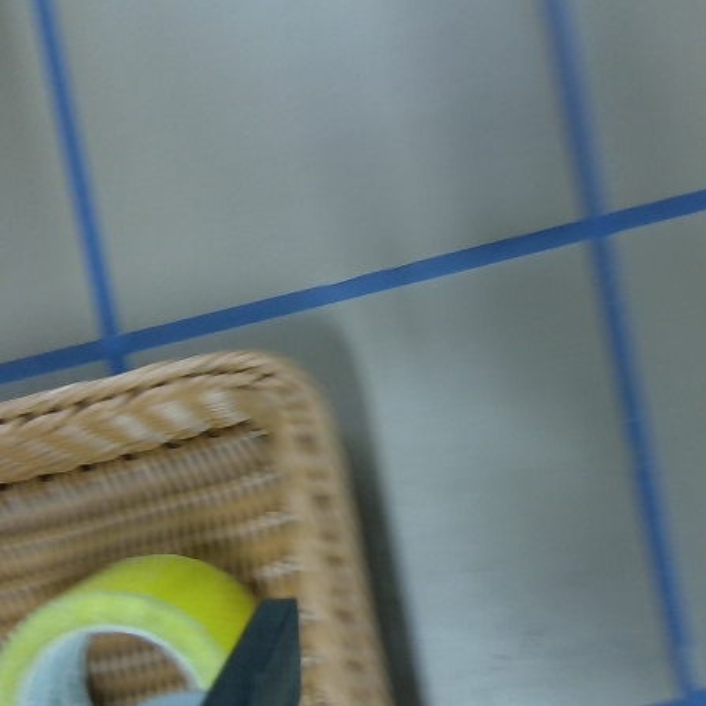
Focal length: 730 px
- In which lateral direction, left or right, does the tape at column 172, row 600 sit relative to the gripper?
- Left, judging by the image.
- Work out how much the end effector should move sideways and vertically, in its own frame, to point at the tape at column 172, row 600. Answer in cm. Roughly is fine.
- Move 13 centimetres to the left and 6 centimetres down.
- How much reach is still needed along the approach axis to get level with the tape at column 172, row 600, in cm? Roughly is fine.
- 14 centimetres along the approach axis.
